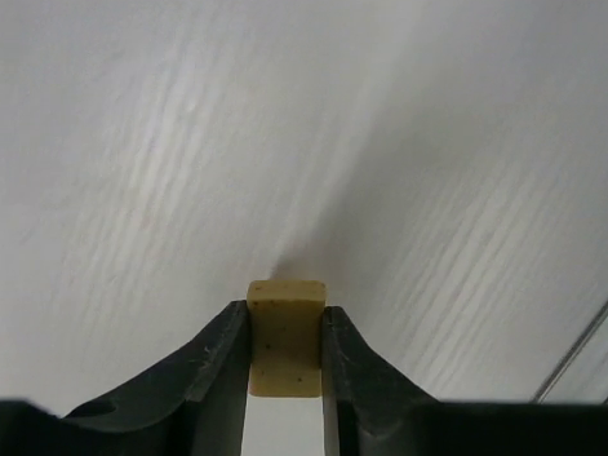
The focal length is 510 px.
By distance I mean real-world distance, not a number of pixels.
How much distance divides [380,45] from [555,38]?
0.151 ft

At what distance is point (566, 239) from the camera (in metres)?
0.152

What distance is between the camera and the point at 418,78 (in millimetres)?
142

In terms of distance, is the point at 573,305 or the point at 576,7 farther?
the point at 573,305

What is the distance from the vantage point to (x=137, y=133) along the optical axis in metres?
0.155

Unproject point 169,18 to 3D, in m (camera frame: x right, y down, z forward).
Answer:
(-0.037, -0.058, 0.144)

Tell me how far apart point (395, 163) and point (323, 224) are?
29mm

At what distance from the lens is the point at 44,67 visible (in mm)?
151

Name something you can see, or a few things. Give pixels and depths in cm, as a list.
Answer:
- small beige eraser (284, 341): 13.4 cm

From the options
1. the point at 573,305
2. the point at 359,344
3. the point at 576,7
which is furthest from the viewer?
the point at 573,305

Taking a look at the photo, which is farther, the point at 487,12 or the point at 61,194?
the point at 61,194

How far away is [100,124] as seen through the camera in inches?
6.10

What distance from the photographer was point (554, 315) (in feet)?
0.524

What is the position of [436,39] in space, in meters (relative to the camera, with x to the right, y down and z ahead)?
(0.036, -0.051, 0.138)

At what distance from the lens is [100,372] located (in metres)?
0.184

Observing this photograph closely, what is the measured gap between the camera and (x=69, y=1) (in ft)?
0.475

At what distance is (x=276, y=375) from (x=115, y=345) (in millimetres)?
74

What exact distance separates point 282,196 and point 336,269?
2.9cm
